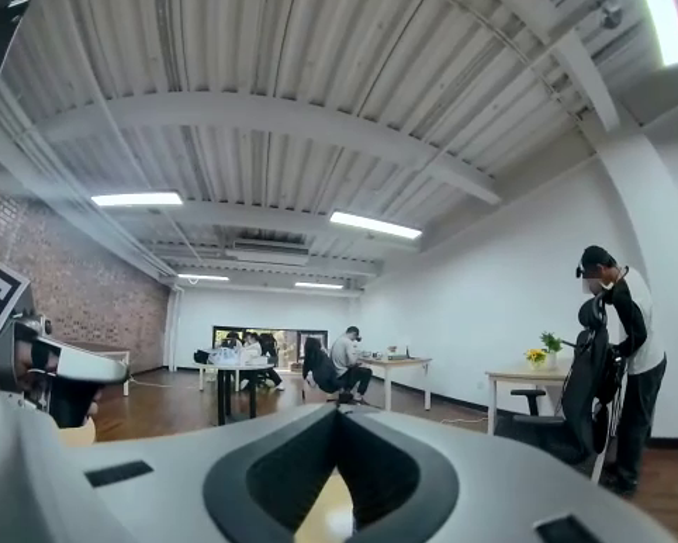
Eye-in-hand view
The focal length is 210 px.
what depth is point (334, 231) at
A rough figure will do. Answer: 322 cm
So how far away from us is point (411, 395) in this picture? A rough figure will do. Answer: 317 cm
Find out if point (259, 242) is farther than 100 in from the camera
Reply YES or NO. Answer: YES
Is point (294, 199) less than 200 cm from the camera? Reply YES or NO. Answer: NO
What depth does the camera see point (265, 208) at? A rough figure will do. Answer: 294 cm
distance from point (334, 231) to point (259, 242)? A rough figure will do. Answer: 136 cm
